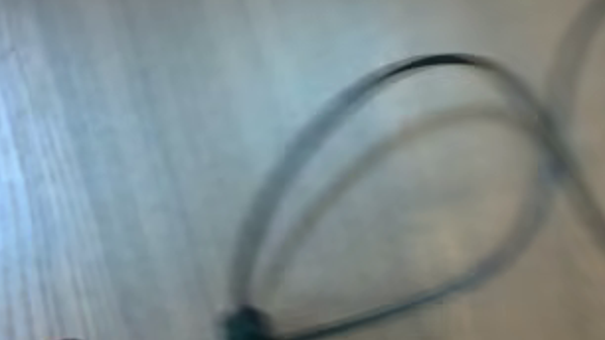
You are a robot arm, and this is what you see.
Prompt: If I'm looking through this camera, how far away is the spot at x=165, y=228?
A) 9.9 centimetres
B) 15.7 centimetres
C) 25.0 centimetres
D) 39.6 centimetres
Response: C

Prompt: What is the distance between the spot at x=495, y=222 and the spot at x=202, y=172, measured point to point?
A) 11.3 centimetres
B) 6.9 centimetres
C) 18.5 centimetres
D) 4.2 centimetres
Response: A

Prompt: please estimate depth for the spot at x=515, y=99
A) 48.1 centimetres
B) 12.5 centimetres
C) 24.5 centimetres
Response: C

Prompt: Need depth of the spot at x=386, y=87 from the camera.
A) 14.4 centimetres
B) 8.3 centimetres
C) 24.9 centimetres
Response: C

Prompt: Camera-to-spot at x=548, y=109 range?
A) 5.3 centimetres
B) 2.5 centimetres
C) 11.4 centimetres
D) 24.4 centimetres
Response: D

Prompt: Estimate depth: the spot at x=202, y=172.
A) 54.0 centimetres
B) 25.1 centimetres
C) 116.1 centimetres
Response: B

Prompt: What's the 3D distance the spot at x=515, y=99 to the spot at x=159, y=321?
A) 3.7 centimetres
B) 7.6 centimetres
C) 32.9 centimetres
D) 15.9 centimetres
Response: D

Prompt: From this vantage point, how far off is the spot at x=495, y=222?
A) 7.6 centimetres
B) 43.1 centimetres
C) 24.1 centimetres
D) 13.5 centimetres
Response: C

